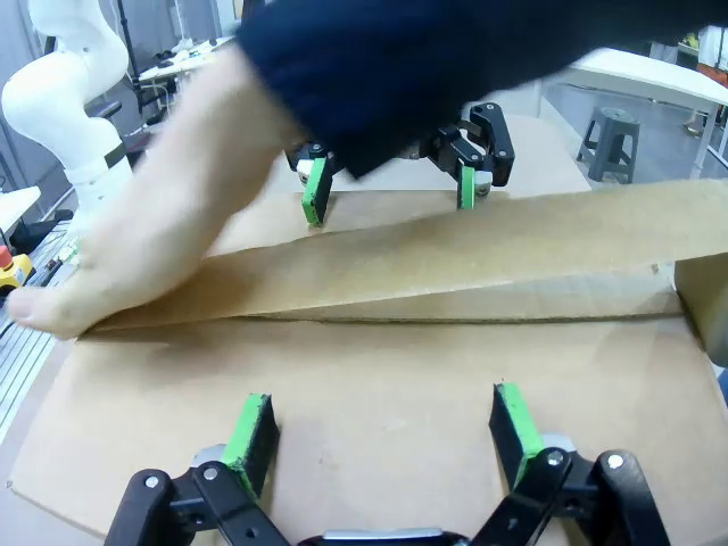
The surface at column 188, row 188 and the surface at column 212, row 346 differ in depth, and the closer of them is the surface at column 188, row 188.
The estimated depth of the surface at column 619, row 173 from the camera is 216.4 cm.
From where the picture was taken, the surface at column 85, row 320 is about 18.1 cm away.
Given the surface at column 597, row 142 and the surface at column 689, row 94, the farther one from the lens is the surface at column 597, row 142.
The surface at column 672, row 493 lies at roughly 10.9 cm from the camera.
